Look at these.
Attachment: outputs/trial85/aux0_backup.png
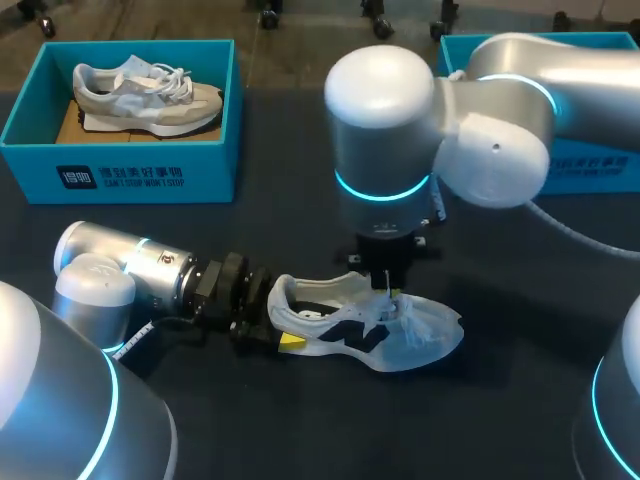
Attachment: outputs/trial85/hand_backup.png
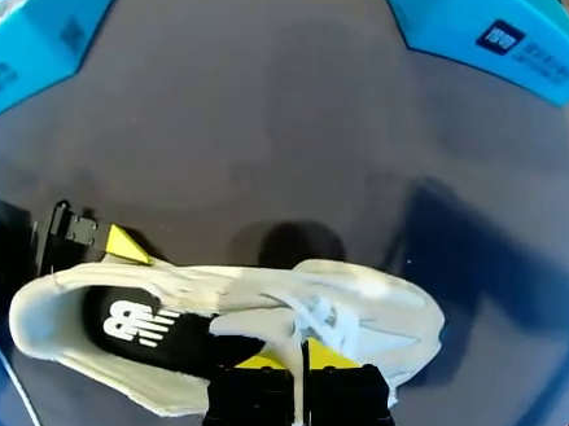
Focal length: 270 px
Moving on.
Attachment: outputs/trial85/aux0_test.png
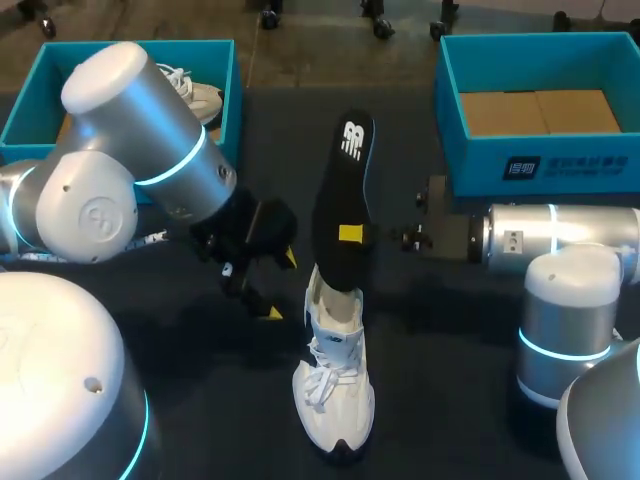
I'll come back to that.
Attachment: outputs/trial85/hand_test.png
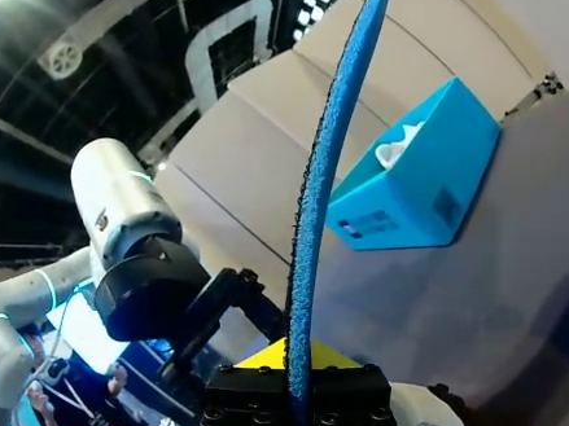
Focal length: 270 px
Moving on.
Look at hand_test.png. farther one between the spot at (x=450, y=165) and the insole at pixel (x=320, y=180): the spot at (x=450, y=165)
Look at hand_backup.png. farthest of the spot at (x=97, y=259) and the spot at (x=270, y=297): the spot at (x=97, y=259)
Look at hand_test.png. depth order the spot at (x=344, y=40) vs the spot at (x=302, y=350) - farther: the spot at (x=344, y=40)
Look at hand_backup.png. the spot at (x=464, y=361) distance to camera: 20.4 centimeters
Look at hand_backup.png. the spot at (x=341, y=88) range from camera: 24.3 centimeters
